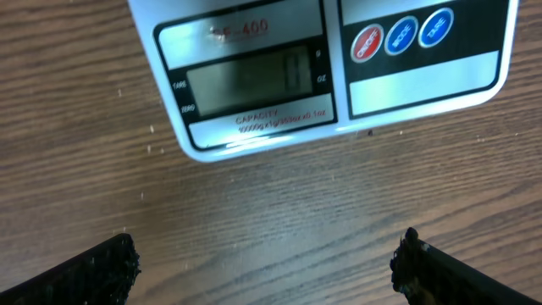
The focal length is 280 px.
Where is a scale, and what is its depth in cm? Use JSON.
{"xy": [284, 72], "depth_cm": 11.6}
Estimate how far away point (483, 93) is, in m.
0.12
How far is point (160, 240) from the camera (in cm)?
15.8
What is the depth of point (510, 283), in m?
0.17
